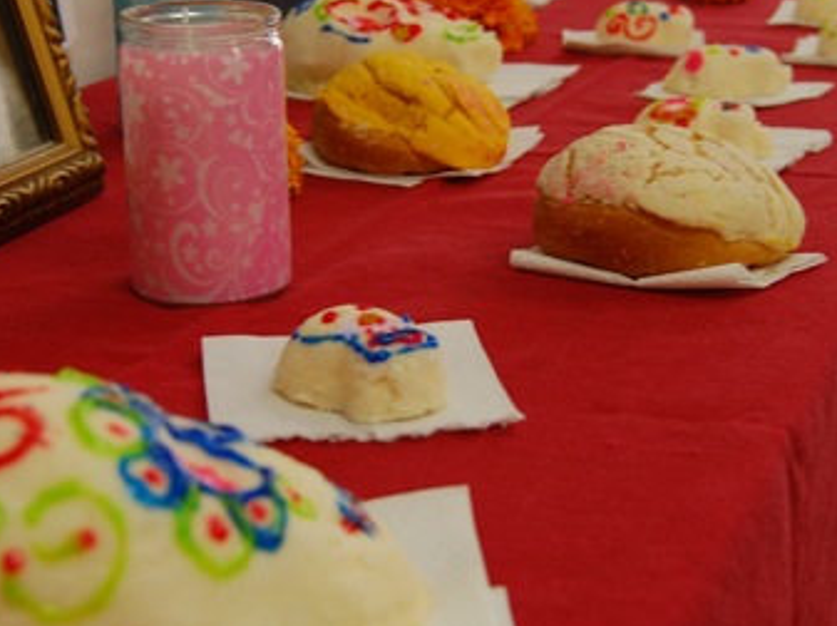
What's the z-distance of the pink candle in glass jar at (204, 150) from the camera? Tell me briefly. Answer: Close to 109.0 centimetres.
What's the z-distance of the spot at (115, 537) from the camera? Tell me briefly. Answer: Close to 76.0 centimetres.
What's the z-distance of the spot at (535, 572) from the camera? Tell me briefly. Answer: Close to 85.7 centimetres.
